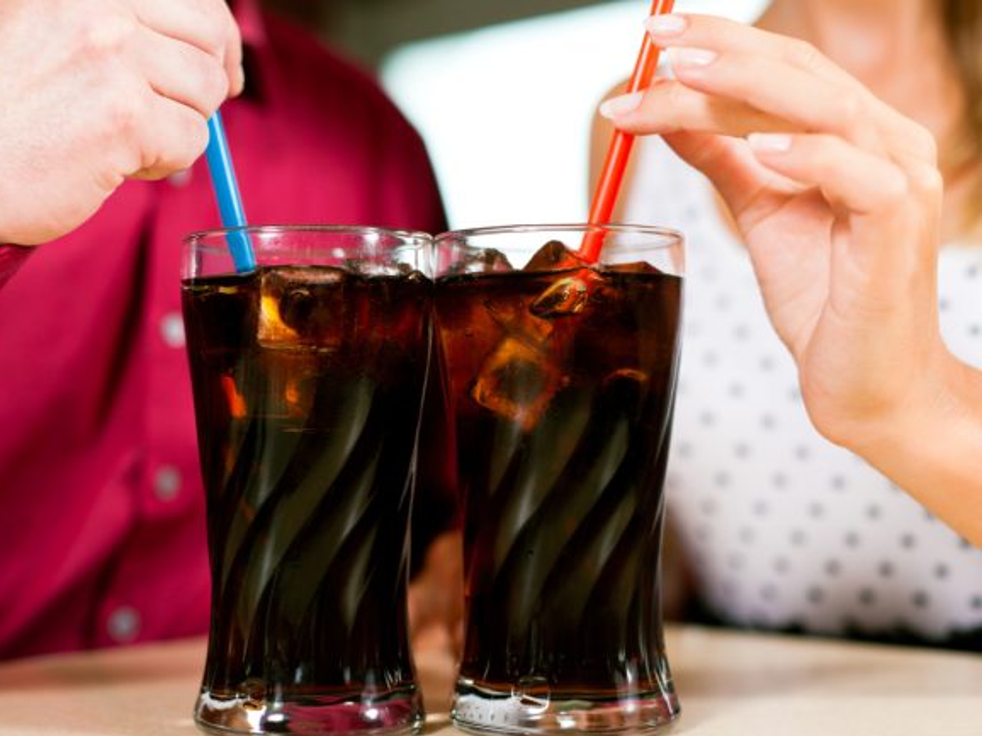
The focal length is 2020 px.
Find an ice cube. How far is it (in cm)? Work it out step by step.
Location: (517, 383)
Edges: (510, 337), (524, 430)
Span in the image = sqrt((524 - 510)**2 + (430 - 337)**2) = 94 px
Actual span ~ 2.8 cm
Distance = focal length * actual span / span in the image = 2020 * 2.8 / 94 = 60.2 cm
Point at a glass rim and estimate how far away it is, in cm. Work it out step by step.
Location: (306, 230)
Edges: (182, 238), (432, 235)
Span in the image = sqrt((432 - 182)**2 + (238 - 235)**2) = 250 px
Actual span ~ 7.4 cm
Distance = focal length * actual span / span in the image = 2020 * 7.4 / 250 = 59.8 cm
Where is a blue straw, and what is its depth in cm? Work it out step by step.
Location: (228, 196)
Edges: (213, 114), (245, 272)
Span in the image = sqrt((245 - 213)**2 + (272 - 114)**2) = 161 px
Actual span ~ 5.0 cm
Distance = focal length * actual span / span in the image = 2020 * 5.0 / 161 = 62.7 cm
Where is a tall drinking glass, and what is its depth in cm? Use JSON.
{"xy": [310, 478], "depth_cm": 58.8}
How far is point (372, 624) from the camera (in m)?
0.599
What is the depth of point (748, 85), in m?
0.595
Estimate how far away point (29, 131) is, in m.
0.609
